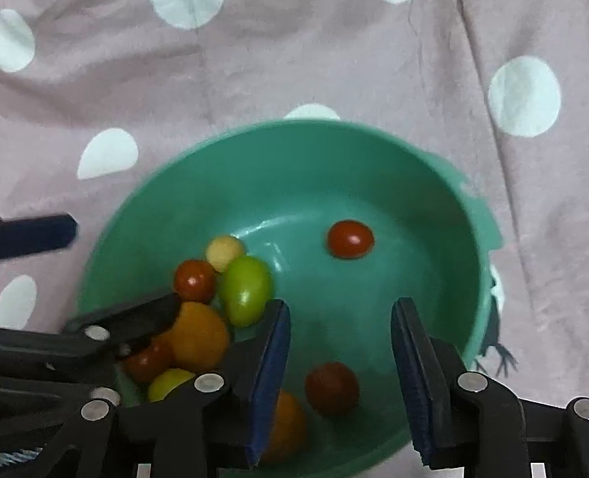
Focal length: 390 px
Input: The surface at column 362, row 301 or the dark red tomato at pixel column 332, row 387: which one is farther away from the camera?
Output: The surface at column 362, row 301.
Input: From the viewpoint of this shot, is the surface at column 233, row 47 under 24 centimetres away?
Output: No.
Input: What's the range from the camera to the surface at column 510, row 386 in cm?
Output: Approx. 19.1 centimetres.
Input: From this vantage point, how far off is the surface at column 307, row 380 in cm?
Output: Approx. 20.2 centimetres.
